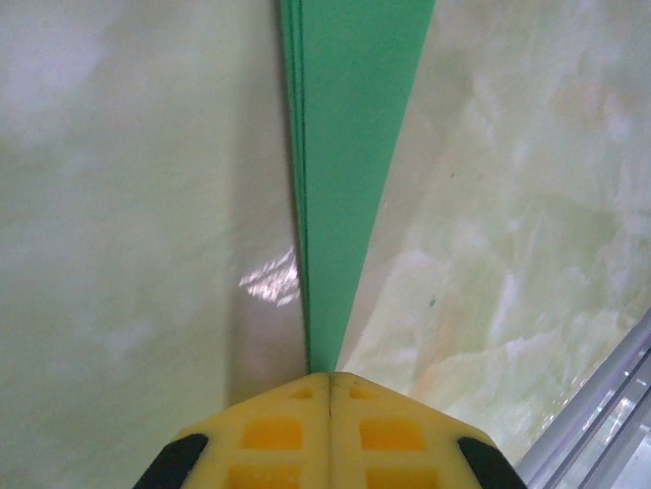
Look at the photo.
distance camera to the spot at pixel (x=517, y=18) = 111 mm
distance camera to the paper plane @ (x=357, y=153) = 88 mm
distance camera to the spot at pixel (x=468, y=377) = 127 mm
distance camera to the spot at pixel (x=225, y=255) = 75 mm
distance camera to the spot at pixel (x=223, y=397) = 80 mm
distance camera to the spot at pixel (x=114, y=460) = 70 mm
